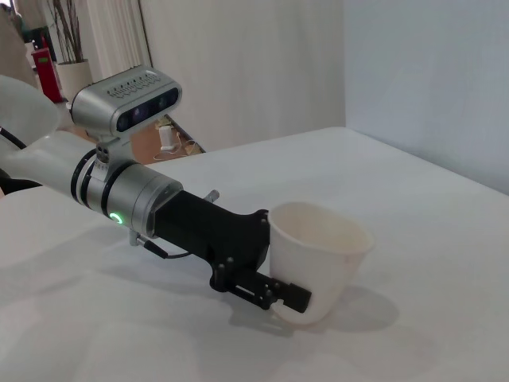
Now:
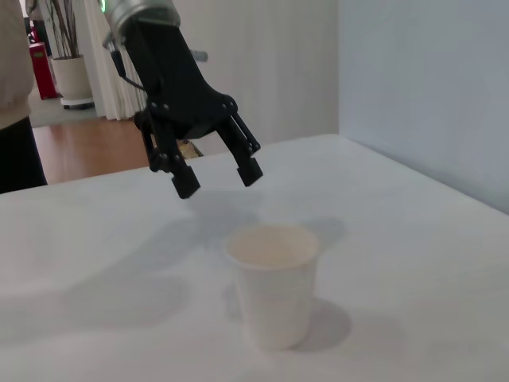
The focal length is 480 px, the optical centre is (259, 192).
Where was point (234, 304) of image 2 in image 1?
hidden
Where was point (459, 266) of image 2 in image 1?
[471, 249]
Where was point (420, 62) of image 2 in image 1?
[427, 51]
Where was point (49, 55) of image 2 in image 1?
[54, 60]
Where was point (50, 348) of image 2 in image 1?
[71, 336]
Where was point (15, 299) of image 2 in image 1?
[34, 291]
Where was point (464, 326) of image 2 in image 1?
[479, 306]
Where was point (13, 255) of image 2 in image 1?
[29, 250]
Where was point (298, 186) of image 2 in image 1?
[308, 178]
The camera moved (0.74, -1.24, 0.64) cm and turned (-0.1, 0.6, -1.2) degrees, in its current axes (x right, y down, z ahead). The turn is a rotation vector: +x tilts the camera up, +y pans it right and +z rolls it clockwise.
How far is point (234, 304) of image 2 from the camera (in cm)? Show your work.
In image 1: hidden, so can't triangulate
Depth ≈ 44.5 cm
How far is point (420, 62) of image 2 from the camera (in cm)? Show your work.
In image 1: (427, 51)
Lens distortion: small
With the camera's turn undone = (427, 51) rotated by (0.1, -0.6, 1.2) degrees = (424, 54)
Parallax in y = 54 - 62 = -8 px, too small to triangulate
Depth ≈ 64.0 cm
